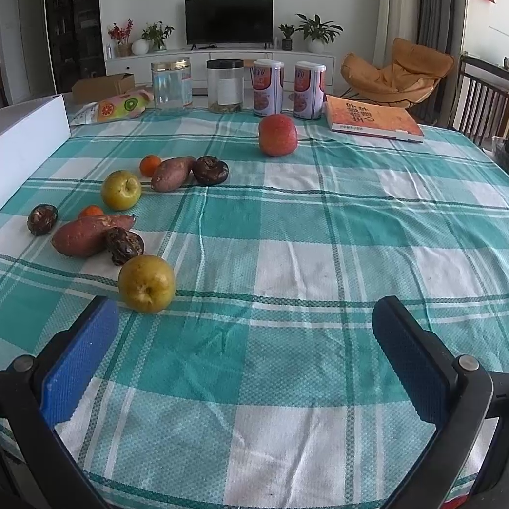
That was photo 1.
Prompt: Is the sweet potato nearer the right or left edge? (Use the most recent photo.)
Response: left

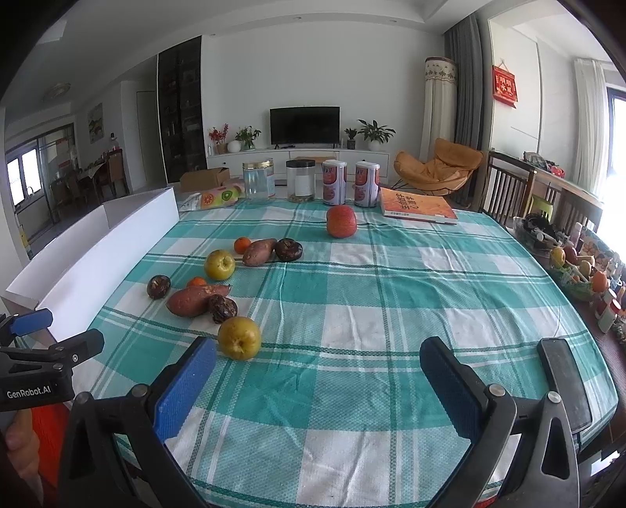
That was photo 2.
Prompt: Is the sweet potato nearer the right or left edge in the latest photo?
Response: left

